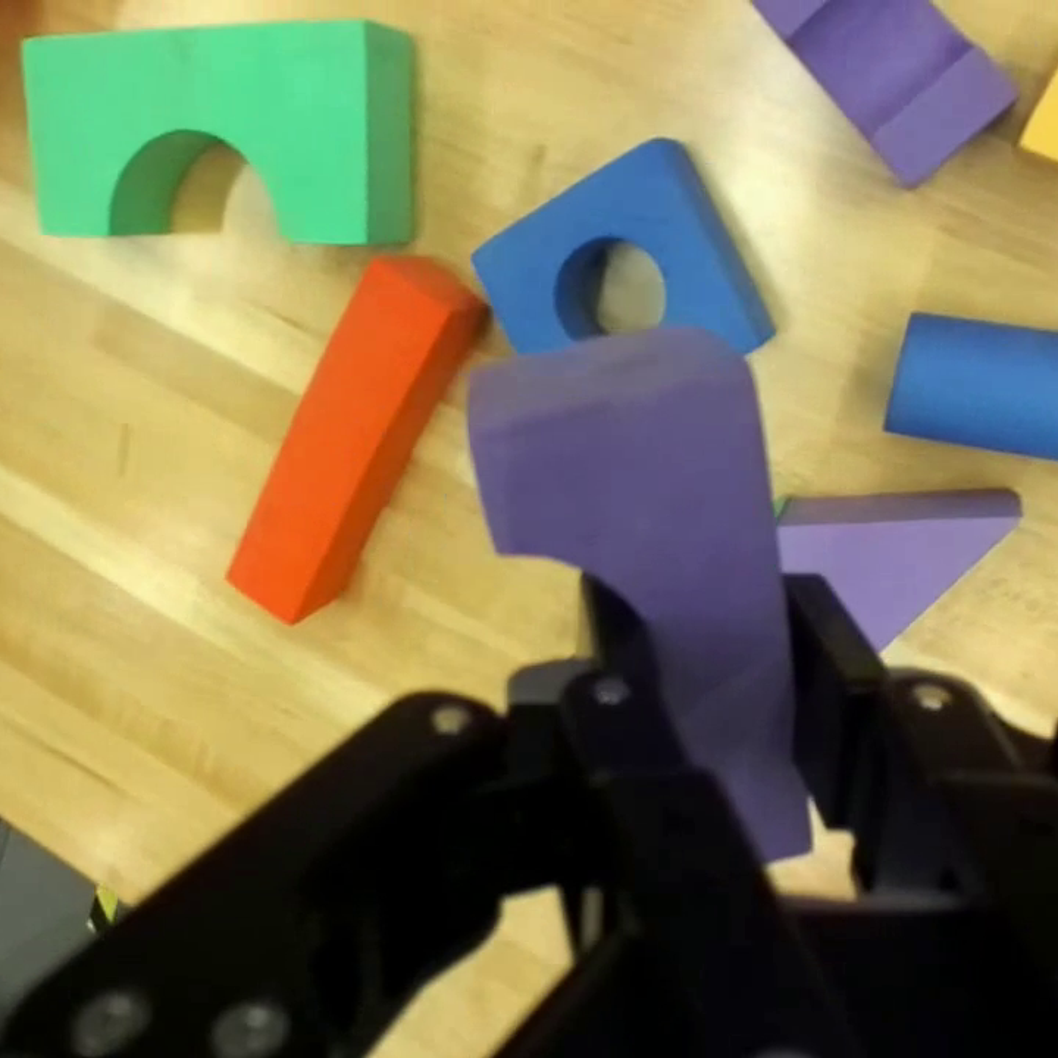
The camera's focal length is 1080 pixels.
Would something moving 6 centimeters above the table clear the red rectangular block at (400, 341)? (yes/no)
Yes
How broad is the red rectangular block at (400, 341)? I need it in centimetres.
4.8 centimeters
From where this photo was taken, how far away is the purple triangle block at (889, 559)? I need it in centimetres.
34.0 centimeters
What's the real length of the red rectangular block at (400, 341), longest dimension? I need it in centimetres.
15.5 centimeters
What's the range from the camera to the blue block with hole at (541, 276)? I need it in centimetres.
36.3 centimeters
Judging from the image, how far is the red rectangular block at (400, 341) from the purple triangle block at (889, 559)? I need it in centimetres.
18.4 centimeters
